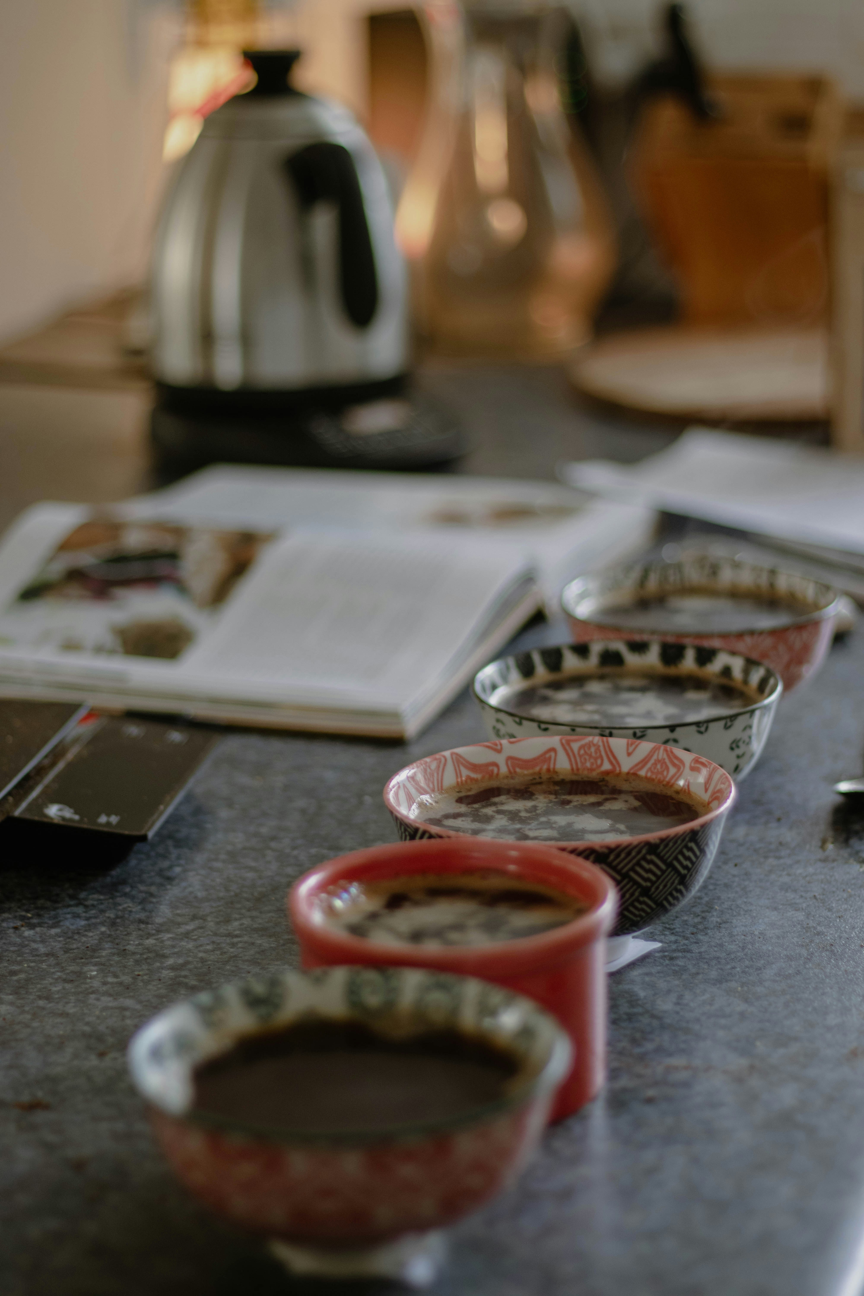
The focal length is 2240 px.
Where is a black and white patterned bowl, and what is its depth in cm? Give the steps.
Location: (596, 756)
Edges: (394, 774), (718, 841)
Size in the image = √((718 − 394)² + (841 − 774)²) = 331 px
Real size ≈ 11.0 cm
Distance = focal length × real size ÷ size in the image = 2240 × 11.0 ÷ 331 = 74.4 cm
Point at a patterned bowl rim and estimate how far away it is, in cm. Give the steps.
Location: (185, 1061)
Edges: (127, 1061), (570, 1050)
Size in the image = √((570 − 127)² + (1061 − 1050)²) = 443 px
Real size ≈ 11.3 cm
Distance = focal length × real size ÷ size in the image = 2240 × 11.3 ÷ 443 = 57.1 cm
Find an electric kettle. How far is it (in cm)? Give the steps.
Location: (286, 296)
Edges: (248, 54), (310, 463)
Size in the image = √((310 − 248)² + (463 − 54)²) = 414 px
Real size ≈ 27.2 cm
Distance = focal length × real size ÷ size in the image = 2240 × 27.2 ÷ 414 = 147.2 cm
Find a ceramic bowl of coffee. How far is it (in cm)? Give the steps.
Location: (350, 1107)
Edges: (152, 1111), (548, 1103)
Size in the image = √((548 − 152)² + (1111 − 1103)²) = 396 px
Real size ≈ 10.2 cm
Distance = focal length × real size ÷ size in the image = 2240 × 10.2 ÷ 396 = 57.7 cm
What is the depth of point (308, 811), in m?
0.902
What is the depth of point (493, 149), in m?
1.842
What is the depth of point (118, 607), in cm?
108.2
